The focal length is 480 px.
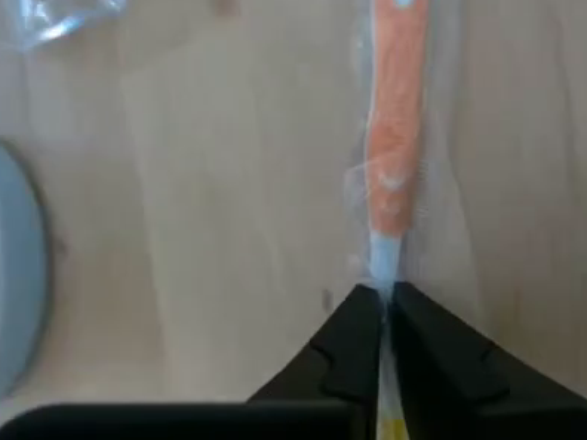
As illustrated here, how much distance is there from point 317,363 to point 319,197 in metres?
0.06

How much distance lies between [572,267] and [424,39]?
0.193ft

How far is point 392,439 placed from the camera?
105 millimetres

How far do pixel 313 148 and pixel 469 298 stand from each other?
52mm

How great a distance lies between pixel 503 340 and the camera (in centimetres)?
9.7

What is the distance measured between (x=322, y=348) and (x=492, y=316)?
0.04 m

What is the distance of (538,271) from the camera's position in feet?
0.31

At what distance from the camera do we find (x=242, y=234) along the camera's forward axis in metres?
0.13

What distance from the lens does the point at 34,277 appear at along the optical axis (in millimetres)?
173

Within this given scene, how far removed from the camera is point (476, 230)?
0.10 m

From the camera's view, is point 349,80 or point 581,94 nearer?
point 581,94

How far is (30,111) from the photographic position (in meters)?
0.18

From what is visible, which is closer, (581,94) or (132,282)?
(581,94)

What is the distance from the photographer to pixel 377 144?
11.2 centimetres

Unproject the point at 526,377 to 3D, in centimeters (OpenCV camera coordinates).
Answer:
(3.1, 2.1, 6.2)

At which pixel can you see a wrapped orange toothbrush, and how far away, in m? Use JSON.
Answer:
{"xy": [396, 123], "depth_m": 0.109}

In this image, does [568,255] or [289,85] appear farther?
[289,85]

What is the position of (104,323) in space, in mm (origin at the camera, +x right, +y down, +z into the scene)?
(-61, 34, 162)
